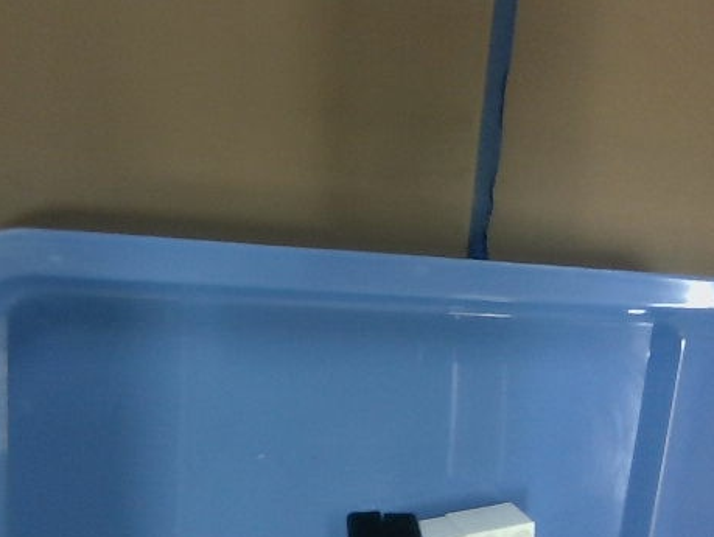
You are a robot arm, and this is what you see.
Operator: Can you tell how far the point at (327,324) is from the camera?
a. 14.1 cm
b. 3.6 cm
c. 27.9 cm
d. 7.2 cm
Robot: c
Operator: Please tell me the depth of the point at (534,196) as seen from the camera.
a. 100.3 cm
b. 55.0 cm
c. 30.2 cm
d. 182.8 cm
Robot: c
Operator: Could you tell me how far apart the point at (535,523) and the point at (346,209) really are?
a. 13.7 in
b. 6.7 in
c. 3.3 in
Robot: b
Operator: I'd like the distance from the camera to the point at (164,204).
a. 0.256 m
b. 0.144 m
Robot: a
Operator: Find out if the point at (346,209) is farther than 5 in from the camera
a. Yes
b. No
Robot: a
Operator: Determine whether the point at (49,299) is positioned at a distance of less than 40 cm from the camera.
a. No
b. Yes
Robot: b
